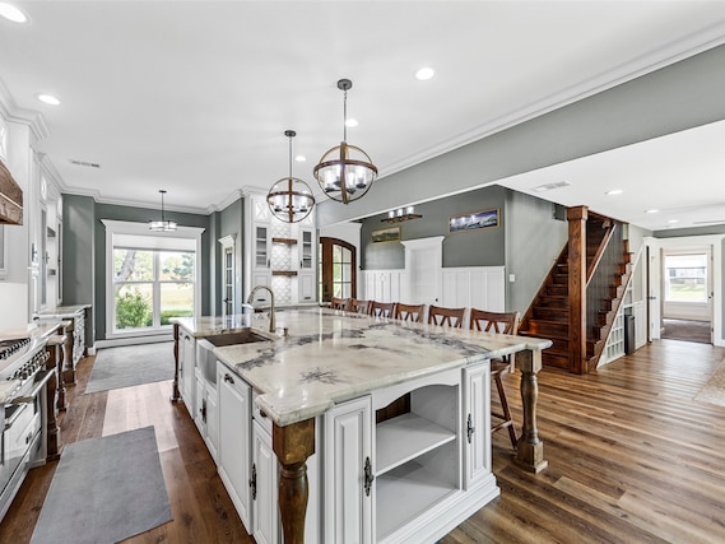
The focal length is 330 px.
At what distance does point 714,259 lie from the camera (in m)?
7.12

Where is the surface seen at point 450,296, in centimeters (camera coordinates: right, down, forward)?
(158, 44, 616)

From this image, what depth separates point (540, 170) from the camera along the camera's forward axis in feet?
10.3

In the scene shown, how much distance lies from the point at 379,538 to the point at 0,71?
3969 mm

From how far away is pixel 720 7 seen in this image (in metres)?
1.98

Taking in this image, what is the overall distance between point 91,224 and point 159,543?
5.99 m

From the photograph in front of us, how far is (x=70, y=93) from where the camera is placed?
106 inches

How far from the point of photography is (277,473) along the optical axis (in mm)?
1386

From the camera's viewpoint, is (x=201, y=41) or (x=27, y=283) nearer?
(x=201, y=41)

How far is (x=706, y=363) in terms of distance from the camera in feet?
17.6

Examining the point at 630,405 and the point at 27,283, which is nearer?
the point at 27,283

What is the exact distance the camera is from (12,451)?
182 centimetres

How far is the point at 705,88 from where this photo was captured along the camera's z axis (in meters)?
2.26

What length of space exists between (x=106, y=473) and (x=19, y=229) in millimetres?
2322

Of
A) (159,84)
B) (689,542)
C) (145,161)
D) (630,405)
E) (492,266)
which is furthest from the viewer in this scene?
(492,266)

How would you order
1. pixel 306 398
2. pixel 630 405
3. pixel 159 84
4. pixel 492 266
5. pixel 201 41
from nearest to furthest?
pixel 306 398 → pixel 201 41 → pixel 159 84 → pixel 630 405 → pixel 492 266

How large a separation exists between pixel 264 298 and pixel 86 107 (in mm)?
3689

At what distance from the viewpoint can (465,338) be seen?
238 cm

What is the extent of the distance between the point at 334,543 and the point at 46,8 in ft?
10.3

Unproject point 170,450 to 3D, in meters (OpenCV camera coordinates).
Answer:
(-1.53, 1.41, 2.58)

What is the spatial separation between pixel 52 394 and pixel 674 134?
483 cm

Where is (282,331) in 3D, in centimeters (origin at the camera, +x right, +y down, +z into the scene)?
(-63, 47, 258)

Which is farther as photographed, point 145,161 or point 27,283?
point 145,161
